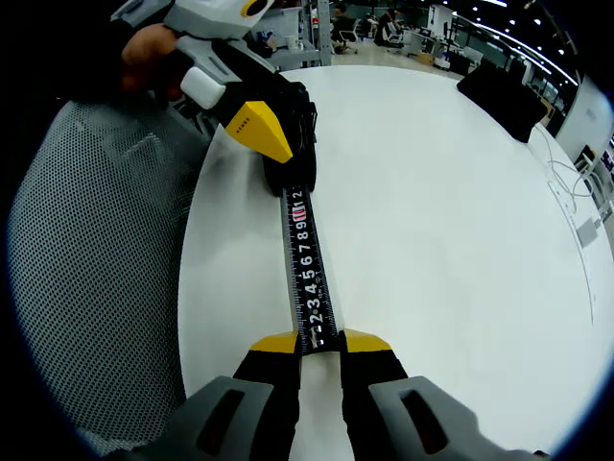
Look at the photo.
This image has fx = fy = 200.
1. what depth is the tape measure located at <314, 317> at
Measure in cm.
Approximately 11.9 centimetres.
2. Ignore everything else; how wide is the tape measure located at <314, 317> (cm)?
I'd put it at 2.4 centimetres.
